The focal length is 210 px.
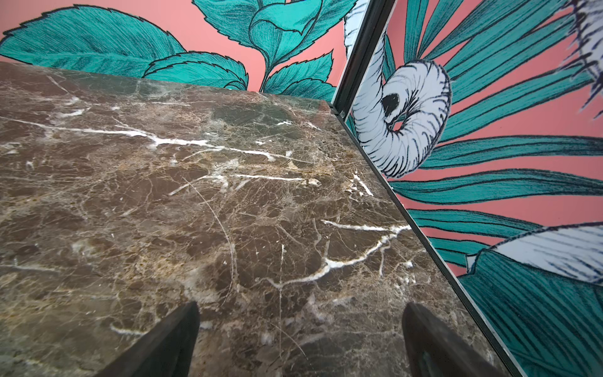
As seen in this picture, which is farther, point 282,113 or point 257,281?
point 282,113

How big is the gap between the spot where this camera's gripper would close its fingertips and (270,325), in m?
0.08

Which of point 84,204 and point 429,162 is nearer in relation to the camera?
point 84,204

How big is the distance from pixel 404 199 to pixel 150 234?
355 millimetres

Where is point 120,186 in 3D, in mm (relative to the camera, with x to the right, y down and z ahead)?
(-168, -8, 198)

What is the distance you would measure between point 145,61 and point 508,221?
54.4 cm

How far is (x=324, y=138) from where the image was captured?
0.34m

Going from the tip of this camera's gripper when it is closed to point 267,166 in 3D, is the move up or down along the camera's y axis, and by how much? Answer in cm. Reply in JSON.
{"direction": "up", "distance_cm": 8.5}

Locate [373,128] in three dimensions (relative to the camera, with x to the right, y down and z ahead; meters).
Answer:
(0.149, -0.124, 0.420)

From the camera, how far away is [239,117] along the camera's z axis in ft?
1.05

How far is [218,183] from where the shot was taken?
230mm

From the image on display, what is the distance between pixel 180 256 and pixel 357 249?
16.5 centimetres

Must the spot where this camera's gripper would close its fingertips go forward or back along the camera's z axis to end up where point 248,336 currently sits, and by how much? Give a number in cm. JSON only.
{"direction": "forward", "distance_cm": 5.5}

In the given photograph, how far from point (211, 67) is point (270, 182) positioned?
0.867ft

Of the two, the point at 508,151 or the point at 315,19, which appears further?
the point at 315,19

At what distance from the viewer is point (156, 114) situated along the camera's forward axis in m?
0.28

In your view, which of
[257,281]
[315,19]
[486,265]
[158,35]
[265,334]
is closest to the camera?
[265,334]

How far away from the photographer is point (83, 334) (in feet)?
0.42

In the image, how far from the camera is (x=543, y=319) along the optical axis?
21.0 cm

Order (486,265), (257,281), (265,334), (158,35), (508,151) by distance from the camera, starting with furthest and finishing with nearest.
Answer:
(158,35)
(486,265)
(508,151)
(257,281)
(265,334)

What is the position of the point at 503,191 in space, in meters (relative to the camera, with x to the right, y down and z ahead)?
(0.228, -0.004, 0.235)

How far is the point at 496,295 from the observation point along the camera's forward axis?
24.6 centimetres

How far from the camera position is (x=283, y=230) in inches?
8.36

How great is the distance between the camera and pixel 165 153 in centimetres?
23.9

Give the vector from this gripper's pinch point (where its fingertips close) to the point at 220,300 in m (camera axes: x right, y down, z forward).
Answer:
(-0.058, 0.024, 0.065)

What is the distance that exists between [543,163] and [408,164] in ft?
0.51

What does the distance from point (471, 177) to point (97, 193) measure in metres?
0.41
